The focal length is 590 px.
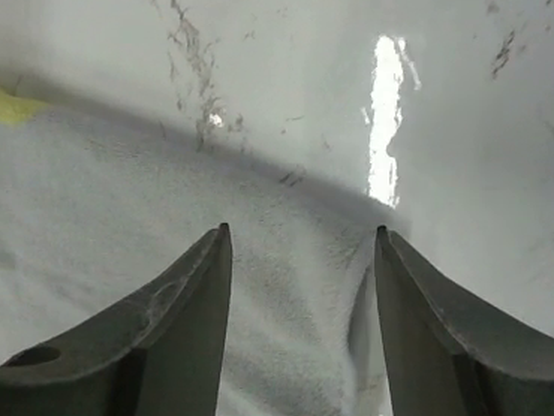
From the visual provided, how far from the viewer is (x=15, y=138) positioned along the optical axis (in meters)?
0.26

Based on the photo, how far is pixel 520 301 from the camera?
17.5cm

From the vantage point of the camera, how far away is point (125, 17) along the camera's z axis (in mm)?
225

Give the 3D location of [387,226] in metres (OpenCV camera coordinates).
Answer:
(0.036, 0.006, 0.192)

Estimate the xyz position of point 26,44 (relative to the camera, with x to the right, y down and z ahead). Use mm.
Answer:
(-112, -74, 262)

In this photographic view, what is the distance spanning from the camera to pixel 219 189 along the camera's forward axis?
220 millimetres

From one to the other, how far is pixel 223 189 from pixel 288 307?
50 mm

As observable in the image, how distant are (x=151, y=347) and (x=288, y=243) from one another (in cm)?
13.1

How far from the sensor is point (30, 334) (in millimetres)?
325

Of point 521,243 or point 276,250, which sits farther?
point 276,250

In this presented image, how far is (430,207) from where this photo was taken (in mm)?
181

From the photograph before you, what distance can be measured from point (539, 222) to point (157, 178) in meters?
0.14

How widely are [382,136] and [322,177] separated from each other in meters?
0.03

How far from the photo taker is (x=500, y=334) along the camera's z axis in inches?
3.27

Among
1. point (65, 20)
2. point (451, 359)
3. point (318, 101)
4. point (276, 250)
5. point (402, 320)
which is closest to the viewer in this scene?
point (451, 359)

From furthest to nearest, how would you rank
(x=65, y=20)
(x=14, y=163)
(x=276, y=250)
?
(x=14, y=163)
(x=65, y=20)
(x=276, y=250)

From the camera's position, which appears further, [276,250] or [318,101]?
[276,250]

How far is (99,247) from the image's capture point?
10.62 inches

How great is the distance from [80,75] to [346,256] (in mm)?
138

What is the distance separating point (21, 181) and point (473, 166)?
0.685 feet

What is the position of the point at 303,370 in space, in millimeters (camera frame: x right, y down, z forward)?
(10, 61, 227)

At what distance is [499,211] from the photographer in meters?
0.17
